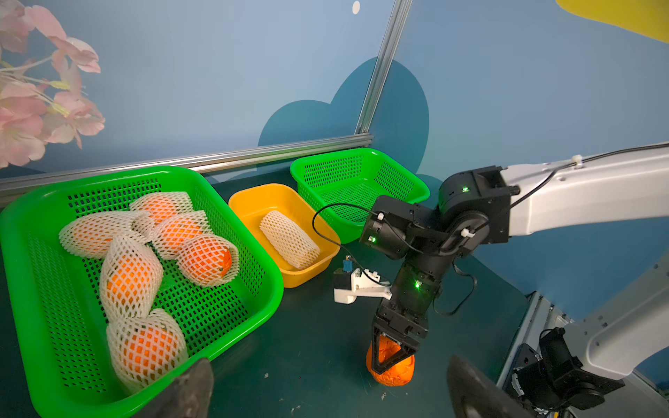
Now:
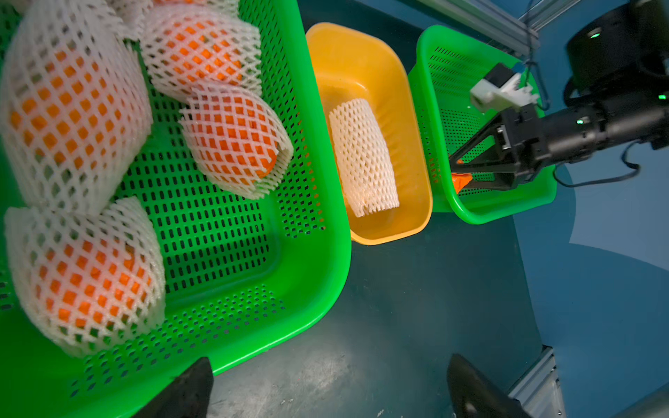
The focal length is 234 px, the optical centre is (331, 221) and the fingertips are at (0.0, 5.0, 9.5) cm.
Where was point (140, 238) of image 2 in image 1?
[169, 324]
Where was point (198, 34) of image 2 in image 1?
[176, 225]
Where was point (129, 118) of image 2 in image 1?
[151, 273]
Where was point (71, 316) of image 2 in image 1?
[140, 369]
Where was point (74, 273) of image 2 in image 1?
[138, 346]
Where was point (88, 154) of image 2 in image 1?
[135, 294]
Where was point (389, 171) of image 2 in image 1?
[305, 236]
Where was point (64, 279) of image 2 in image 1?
[134, 351]
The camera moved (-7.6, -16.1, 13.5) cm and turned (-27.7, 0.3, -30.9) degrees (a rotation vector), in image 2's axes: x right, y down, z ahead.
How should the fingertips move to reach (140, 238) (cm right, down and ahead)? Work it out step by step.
Same point in image 1: (169, 324)
Lens distortion: small, but non-square pixels can throw off triangulation
Depth by eye ≈ 17.3 cm
Right of the camera ≈ -14.1 cm
Down from the camera ≈ 1.1 cm
Offset = (right, down, depth) - fingertips = (-14.1, 1.1, 17.3) - (0.0, 5.0, 9.5) = (-14.1, -3.9, 7.8) cm
Would the fingertips close on that exact spot? no
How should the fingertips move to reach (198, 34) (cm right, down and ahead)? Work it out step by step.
Same point in image 1: (176, 225)
Lens distortion: small, but non-square pixels can throw off triangulation
Depth by eye ≈ 19.0 cm
Right of the camera ≈ -10.7 cm
Down from the camera ≈ -14.3 cm
Offset = (right, down, depth) - fingertips = (-10.7, -14.3, 19.0) - (0.0, 5.0, 9.5) = (-10.7, -19.3, 9.5) cm
Would the fingertips close on that exact spot? no
